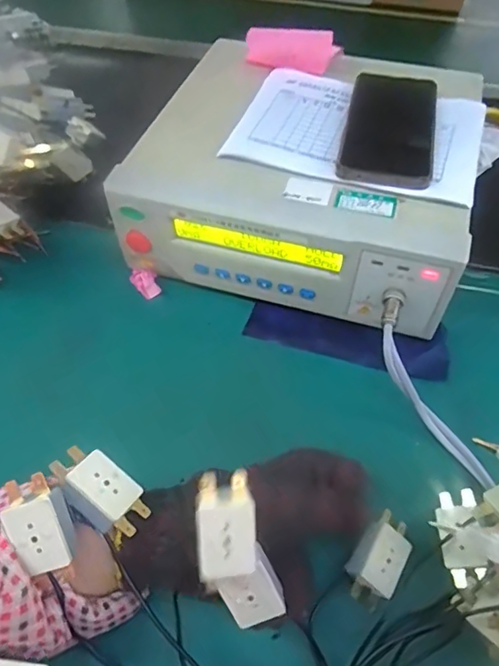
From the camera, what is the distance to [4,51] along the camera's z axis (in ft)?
1.912

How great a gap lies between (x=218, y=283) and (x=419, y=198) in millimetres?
191

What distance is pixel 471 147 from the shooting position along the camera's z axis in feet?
1.511

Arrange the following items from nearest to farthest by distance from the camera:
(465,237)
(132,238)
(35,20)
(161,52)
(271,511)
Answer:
(271,511) < (465,237) < (132,238) < (35,20) < (161,52)

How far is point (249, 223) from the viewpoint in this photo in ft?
1.364

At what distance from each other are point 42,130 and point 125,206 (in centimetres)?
20.6

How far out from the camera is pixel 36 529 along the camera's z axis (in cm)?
26.6

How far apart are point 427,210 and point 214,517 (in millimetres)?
297

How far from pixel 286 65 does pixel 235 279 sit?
25.8cm

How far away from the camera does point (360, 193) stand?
42.6cm

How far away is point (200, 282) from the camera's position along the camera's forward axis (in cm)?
49.1

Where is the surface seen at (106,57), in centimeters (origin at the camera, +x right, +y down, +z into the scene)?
(-22.3, -43.2, 80.3)

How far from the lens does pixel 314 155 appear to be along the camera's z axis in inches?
17.74

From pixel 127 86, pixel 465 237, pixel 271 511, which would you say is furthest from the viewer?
pixel 127 86

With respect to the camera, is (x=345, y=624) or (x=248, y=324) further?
(x=248, y=324)

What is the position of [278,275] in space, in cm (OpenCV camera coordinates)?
(2.6, -5.1, 45.4)

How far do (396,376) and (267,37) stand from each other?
389 mm

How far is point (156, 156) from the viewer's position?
46.7 centimetres

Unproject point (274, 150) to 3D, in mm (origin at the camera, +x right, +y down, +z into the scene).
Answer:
(22, -161, 452)

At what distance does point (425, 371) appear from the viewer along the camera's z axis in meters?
0.448

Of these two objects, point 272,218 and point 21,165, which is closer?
point 272,218

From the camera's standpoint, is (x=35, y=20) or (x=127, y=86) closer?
(x=35, y=20)

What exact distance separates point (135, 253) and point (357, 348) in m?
0.226
